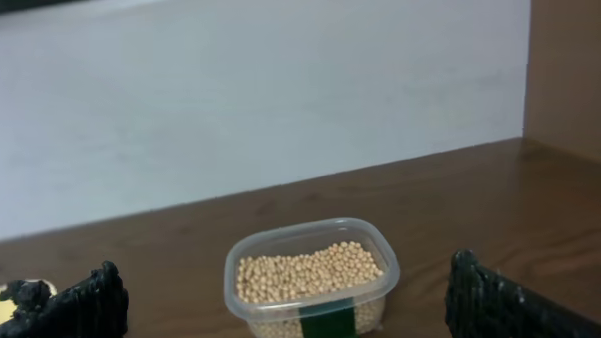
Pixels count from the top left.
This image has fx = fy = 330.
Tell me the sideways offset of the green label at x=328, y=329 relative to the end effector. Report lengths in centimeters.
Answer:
right 4.4
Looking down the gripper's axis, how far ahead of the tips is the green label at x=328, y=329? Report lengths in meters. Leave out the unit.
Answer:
0.134
